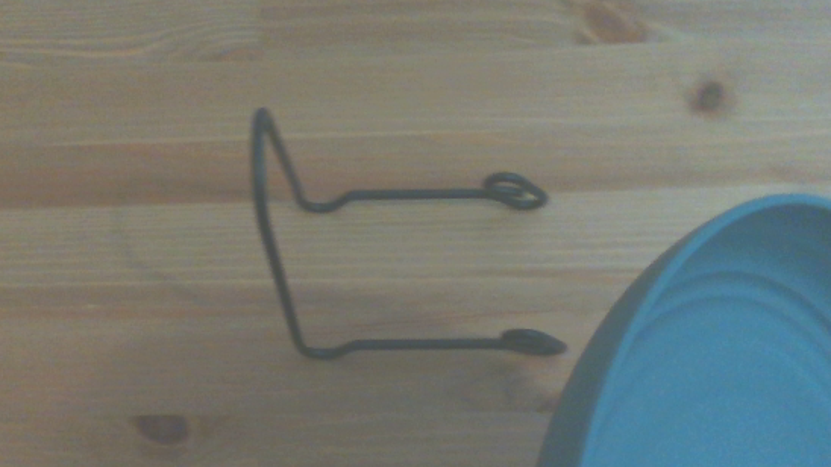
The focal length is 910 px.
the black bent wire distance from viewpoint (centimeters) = 43.8
